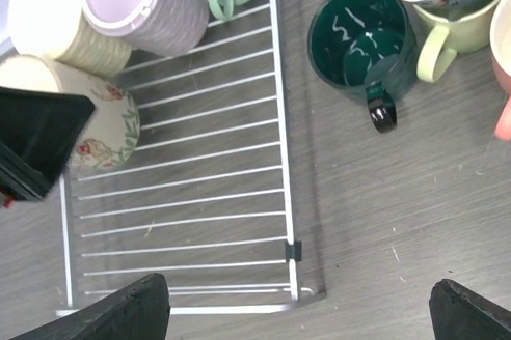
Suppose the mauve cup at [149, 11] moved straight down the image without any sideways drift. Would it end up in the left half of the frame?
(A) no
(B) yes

B

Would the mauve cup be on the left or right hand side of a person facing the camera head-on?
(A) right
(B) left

A

